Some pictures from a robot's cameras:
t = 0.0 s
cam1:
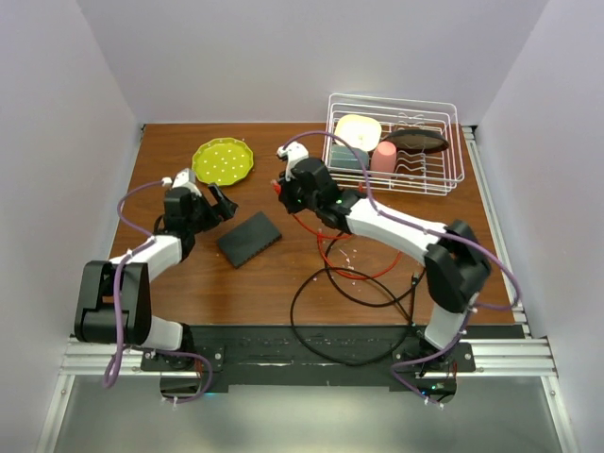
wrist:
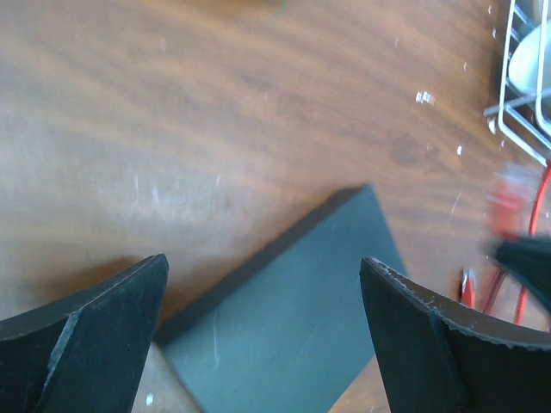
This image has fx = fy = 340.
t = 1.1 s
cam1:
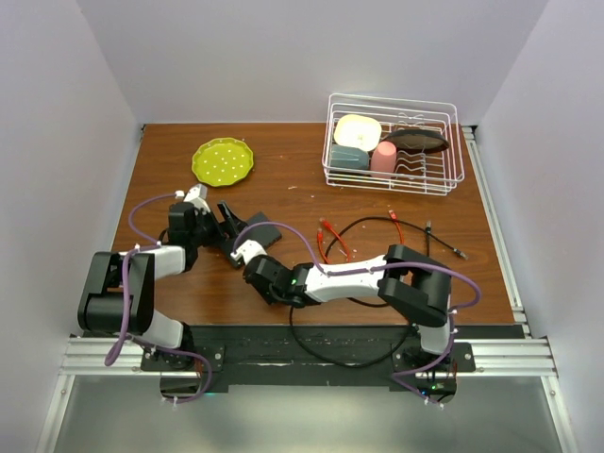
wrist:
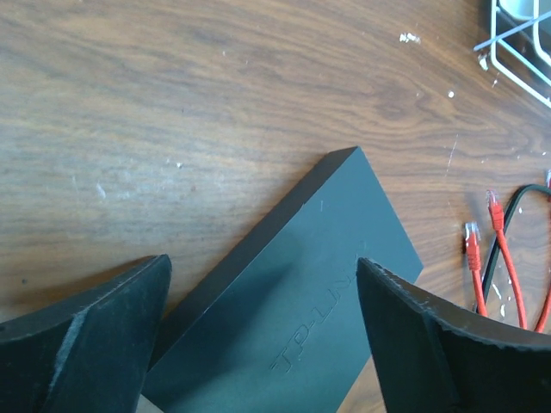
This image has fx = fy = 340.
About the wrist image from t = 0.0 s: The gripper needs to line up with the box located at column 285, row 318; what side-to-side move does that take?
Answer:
Right by 10 millimeters.
